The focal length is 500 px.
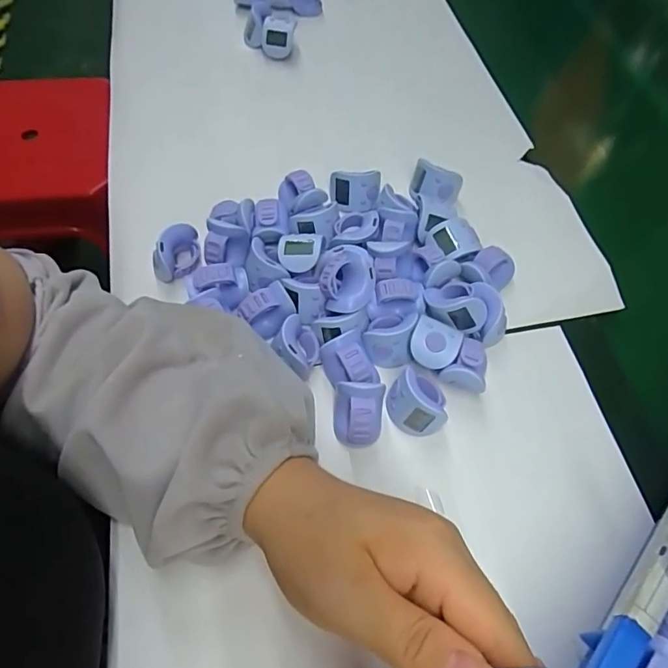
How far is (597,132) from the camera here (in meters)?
1.69

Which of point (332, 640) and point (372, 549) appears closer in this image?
point (372, 549)

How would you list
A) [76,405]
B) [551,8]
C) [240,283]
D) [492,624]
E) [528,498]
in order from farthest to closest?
[551,8] > [240,283] > [528,498] > [76,405] > [492,624]

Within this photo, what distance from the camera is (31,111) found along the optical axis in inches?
32.08

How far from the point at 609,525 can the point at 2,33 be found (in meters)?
2.24

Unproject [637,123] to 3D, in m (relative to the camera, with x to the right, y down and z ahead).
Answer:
(0.971, -0.674, 1.592)

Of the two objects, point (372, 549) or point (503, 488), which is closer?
point (372, 549)

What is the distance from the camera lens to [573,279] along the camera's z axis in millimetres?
381

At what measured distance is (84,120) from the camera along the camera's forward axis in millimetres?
794

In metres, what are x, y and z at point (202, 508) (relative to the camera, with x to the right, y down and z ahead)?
(-0.058, 0.077, 0.218)

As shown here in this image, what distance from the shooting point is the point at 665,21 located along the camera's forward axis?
4.342ft

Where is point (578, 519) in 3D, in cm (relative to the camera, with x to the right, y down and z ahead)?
(14.9, 11.3, 30.4)

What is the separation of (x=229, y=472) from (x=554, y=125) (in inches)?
75.77

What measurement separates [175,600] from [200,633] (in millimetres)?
21

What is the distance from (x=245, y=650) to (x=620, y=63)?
1.80m

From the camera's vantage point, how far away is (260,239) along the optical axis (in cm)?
36.2

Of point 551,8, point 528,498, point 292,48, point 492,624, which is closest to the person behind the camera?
point 492,624

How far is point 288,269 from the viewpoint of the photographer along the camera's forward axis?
13.59 inches

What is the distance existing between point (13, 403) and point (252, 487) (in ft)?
0.44

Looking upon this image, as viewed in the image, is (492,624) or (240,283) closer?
(492,624)

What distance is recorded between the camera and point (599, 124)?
1.67 meters

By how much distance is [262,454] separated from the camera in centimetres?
22.4
